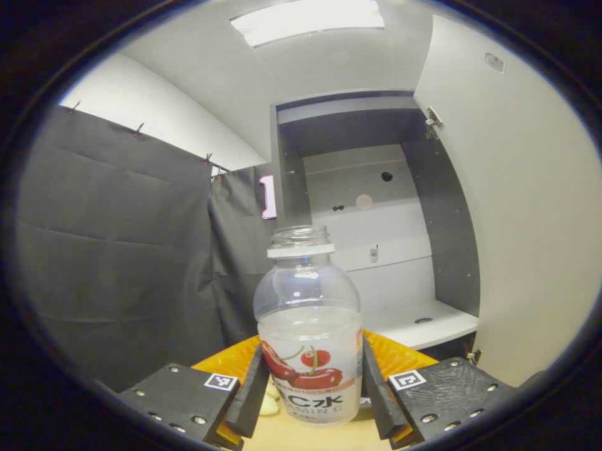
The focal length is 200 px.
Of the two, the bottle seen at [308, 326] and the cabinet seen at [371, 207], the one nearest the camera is the bottle.
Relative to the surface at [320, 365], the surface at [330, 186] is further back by 53 cm.
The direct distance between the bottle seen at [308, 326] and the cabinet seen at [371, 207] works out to 54 cm.
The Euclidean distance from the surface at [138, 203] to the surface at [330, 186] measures 84 cm.
